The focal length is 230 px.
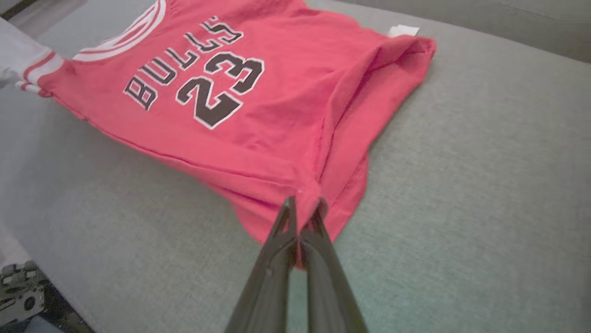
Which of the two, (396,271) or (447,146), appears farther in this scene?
(447,146)

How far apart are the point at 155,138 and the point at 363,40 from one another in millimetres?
226

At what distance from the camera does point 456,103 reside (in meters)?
0.209

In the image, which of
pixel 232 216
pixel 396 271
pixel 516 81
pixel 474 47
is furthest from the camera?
pixel 474 47

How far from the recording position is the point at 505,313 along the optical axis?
13.9 cm

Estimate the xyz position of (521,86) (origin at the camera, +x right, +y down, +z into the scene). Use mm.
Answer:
(226, -98, 216)

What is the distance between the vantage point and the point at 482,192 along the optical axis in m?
0.171

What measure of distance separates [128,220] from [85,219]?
0.051 metres

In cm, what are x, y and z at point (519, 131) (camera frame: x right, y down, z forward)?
(19.6, -4.7, 19.1)

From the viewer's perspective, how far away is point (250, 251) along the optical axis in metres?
0.174

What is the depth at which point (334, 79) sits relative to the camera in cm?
20.9

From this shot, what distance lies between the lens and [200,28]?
0.934 ft

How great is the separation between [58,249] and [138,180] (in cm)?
10.3

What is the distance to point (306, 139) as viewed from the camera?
7.80 inches

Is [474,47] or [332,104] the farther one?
[474,47]

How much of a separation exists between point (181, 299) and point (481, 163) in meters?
0.260

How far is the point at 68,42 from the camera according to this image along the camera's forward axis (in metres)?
0.350

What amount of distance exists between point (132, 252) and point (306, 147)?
173 millimetres

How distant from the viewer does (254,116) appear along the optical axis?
0.207 m

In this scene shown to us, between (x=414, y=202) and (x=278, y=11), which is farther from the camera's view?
(x=278, y=11)

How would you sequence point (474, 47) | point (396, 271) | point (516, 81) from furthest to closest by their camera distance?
point (474, 47), point (516, 81), point (396, 271)

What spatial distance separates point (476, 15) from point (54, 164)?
0.647 metres

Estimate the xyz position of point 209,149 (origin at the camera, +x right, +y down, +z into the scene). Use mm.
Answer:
(-63, -26, 165)
